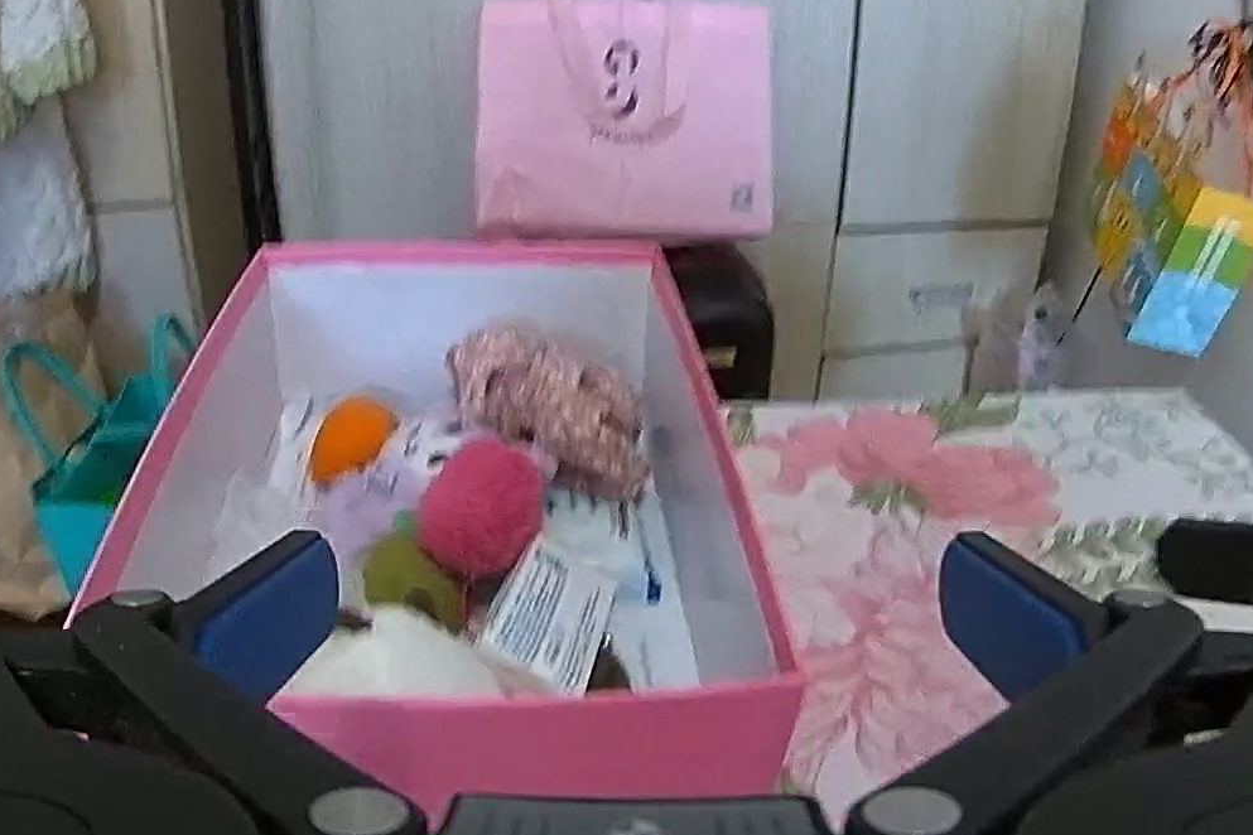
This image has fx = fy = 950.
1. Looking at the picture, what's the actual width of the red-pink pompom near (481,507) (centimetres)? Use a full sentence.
From the image, the width of the red-pink pompom near (481,507) is estimated at 4.6 centimetres.
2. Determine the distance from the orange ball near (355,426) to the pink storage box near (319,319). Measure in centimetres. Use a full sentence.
The straight-line distance between the orange ball near (355,426) and the pink storage box near (319,319) is 6.4 centimetres.
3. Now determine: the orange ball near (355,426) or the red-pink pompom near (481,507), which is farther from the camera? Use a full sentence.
From the camera's viewpoint, the farther of the orange ball near (355,426) and the red-pink pompom near (481,507) is the orange ball.
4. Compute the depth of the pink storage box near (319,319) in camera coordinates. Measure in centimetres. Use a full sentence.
The pink storage box near (319,319) sits 47.4 centimetres from the camera.
